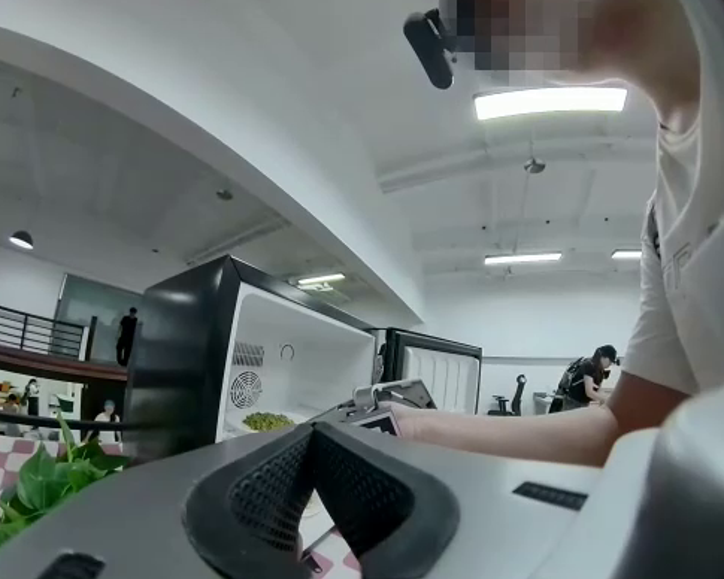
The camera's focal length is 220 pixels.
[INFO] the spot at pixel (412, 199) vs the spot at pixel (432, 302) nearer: the spot at pixel (412, 199)
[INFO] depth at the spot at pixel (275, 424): 0.33 meters
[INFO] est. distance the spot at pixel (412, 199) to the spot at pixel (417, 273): 1.48 meters
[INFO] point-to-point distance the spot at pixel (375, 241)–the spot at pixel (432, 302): 2.50 meters
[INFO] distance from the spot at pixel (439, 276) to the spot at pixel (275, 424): 4.73 meters
